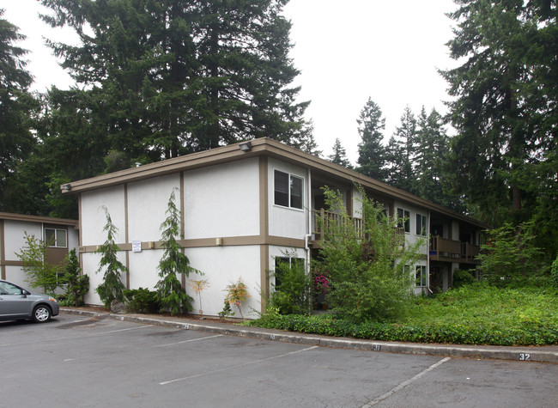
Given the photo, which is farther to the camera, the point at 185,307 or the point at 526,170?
the point at 526,170

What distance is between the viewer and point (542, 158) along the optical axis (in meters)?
25.8

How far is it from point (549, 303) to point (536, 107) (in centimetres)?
1484

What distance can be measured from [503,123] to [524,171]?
23.7 ft

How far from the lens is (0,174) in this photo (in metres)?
34.9

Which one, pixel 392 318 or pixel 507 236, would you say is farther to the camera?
pixel 507 236

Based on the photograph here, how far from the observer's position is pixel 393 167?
54.7m

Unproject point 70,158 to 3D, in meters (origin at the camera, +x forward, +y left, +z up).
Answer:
(27.30, 12.60, 2.75)

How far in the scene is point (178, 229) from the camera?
1587 cm

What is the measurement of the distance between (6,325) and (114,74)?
14.8m

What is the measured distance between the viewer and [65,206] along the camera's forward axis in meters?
34.4

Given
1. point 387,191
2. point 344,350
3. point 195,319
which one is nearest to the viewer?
point 344,350

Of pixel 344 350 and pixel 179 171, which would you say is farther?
pixel 179 171

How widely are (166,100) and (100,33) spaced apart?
8.31 metres

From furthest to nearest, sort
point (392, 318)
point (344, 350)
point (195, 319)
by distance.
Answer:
point (195, 319), point (392, 318), point (344, 350)

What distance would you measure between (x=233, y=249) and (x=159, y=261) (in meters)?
3.47

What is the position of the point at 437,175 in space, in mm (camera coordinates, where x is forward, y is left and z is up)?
(50031, -17576, 3144)

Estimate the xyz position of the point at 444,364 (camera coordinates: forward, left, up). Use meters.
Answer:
(8.18, -3.00, -2.91)

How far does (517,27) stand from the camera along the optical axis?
870 inches

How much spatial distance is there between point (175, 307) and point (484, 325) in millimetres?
9670

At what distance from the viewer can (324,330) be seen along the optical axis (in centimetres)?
1141

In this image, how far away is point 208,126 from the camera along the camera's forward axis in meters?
26.6

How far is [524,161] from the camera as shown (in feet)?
72.2
